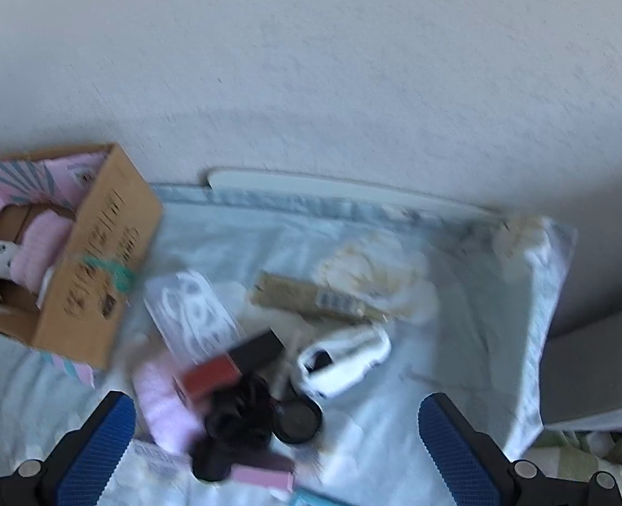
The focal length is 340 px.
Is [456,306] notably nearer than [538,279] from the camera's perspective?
No

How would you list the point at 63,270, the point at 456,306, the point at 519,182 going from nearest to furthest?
the point at 63,270 → the point at 519,182 → the point at 456,306

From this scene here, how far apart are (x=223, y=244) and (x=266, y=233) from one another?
0.129 ft

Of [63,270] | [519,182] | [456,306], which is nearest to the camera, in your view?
[63,270]

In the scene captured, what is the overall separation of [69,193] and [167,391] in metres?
0.219

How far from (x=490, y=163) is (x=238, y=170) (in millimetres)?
199

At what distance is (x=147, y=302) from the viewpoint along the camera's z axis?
0.230 metres

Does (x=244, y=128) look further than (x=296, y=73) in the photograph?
Yes

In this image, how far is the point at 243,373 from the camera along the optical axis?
20.9 centimetres

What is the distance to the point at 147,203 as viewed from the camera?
27.7 cm

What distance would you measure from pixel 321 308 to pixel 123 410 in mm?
181

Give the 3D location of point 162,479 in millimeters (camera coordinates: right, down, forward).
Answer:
(-113, 174, 199)

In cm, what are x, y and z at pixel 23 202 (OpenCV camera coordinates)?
(-36.0, -8.0, 31.1)

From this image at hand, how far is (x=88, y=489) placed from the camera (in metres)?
0.055

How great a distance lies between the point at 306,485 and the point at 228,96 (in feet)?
0.911

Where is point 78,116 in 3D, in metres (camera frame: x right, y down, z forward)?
(-0.196, -0.128, 0.226)

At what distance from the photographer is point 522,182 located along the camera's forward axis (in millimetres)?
213

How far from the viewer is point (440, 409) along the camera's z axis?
8.8cm

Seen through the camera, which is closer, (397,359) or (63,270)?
(63,270)

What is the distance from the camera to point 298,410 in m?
0.203

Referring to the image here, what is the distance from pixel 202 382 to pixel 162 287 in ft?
0.269

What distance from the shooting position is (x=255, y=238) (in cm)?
28.9

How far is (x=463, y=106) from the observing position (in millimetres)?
177
